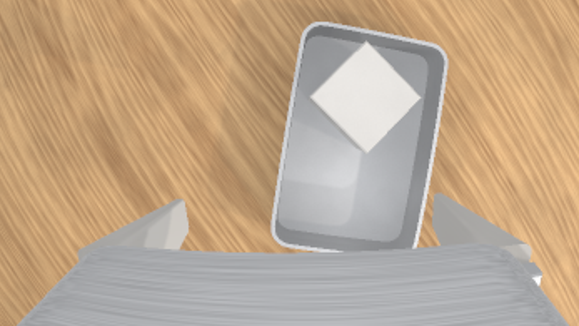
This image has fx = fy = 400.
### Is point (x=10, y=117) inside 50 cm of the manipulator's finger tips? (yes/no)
Yes

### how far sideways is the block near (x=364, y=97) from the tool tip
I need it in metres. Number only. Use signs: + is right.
0.026

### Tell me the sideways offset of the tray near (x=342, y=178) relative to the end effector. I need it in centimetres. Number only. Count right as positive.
1.6

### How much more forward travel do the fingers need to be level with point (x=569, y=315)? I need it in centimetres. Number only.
9.9

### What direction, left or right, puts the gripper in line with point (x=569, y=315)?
right

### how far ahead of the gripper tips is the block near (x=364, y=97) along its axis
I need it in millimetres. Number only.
75

